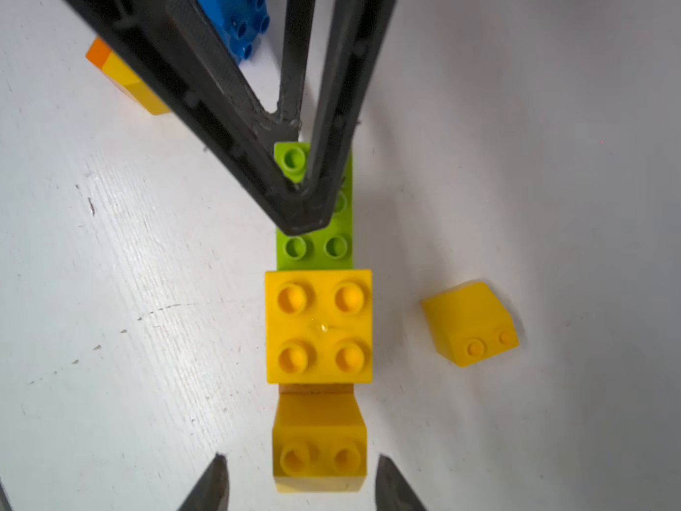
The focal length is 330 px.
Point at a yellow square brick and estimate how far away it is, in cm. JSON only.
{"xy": [320, 326], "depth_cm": 9.6}
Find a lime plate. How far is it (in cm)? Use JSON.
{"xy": [315, 248], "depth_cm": 11.0}
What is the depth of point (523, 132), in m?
0.186
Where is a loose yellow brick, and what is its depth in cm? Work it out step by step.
Pixel: (468, 323)
Edge pixels: (456, 286), (484, 359)
Span in pixels = sqrt((484 - 456)**2 + (359 - 286)**2) = 78 px
Physical span ~ 4.0 cm
Depth = focal length * physical span / span in pixels = 330 * 4.0 / 78 = 16.9 cm
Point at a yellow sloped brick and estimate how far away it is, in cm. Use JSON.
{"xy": [320, 440], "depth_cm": 10.4}
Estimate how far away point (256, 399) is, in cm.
19.7
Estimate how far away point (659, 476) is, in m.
0.196
